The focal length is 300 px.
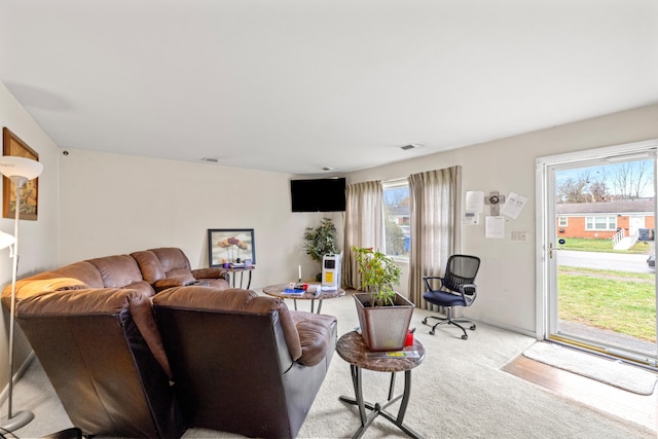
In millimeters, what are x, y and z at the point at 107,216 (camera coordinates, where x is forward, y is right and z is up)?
(4316, -3236, 45)

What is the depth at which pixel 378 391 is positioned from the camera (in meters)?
2.30

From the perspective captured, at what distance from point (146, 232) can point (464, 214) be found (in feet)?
15.6

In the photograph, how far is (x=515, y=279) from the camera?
11.6 feet

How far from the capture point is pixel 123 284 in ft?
11.4

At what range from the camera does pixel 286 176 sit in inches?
241

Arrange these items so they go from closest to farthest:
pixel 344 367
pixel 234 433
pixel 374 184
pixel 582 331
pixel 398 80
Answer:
pixel 234 433 → pixel 398 80 → pixel 344 367 → pixel 582 331 → pixel 374 184

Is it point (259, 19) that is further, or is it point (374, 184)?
point (374, 184)

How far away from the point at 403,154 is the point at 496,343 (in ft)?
9.02

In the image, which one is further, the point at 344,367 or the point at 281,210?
the point at 281,210

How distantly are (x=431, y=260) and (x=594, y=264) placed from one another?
6.02 ft

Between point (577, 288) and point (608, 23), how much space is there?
2855 millimetres

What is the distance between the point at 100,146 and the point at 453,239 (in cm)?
500

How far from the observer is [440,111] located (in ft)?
9.08

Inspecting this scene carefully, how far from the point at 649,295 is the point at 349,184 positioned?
14.4 feet

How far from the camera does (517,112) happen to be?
279cm

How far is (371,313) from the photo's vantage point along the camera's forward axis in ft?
5.54

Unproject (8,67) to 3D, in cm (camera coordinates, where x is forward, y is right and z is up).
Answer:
(196, -213, 101)

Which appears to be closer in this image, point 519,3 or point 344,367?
point 519,3

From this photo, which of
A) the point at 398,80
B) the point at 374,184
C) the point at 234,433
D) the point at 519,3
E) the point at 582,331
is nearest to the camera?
the point at 519,3

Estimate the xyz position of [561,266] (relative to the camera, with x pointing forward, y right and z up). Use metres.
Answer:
(3.35, 2.64, -0.54)

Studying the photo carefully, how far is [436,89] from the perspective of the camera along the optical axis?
2324 mm

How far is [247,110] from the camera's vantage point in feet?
8.98
